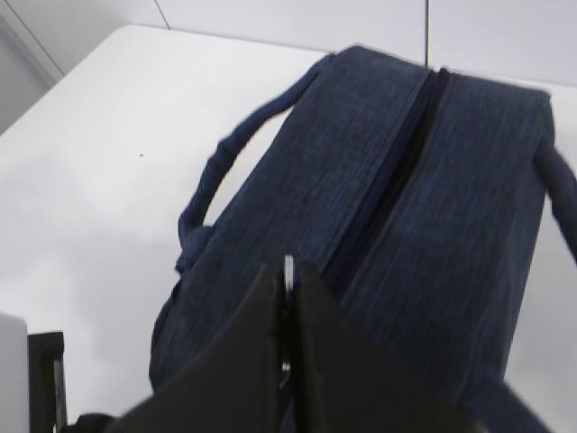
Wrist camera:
(1) the camera and pixel (545, 248) more than 730 mm apart?
Solution: No
(2) Find the real distance, not the image one, between pixel (253, 358) and pixel (205, 405). Tell me briefly.
Solution: About 15 mm, straight-line.
(3) Along the viewing direction, how far away is pixel (205, 405)? Tell me briefly.
Solution: Looks like 61 mm.
